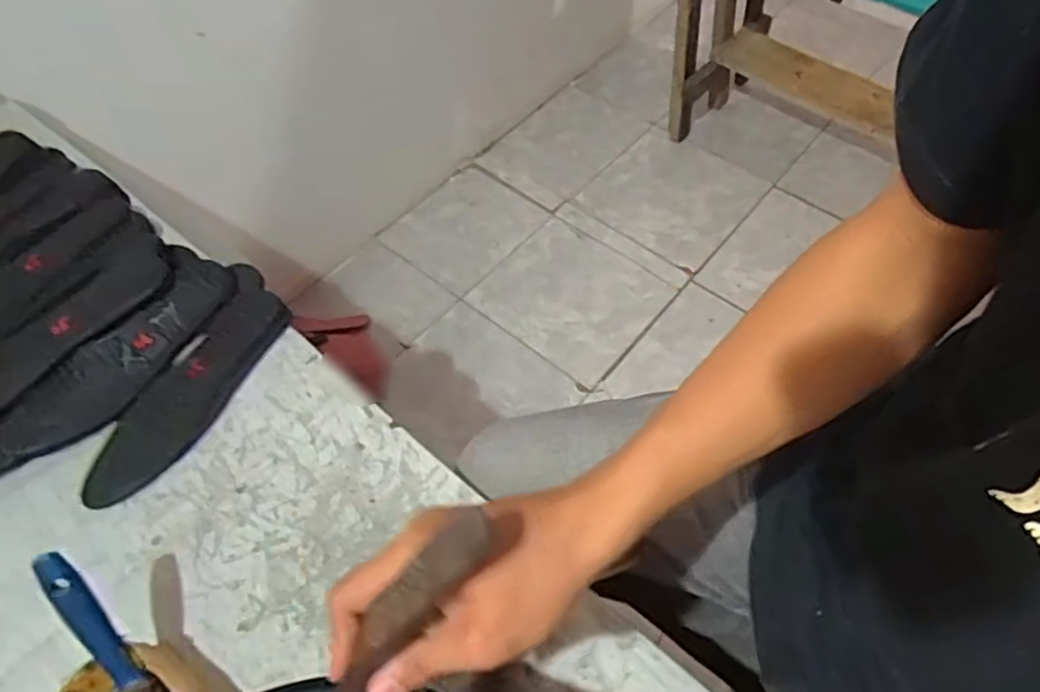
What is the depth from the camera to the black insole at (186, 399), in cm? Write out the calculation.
Edge pixels: (280, 301), (84, 505)
Real span parallel to the image plane ≈ 27.3 cm
Apparent span = √((280 − 84)² + (505 − 301)²) = 283 px
Focal length ≈ 690 px
Distance from the camera = focal length × real span / apparent span = 690 × 27.3 / 283 = 66.6 cm
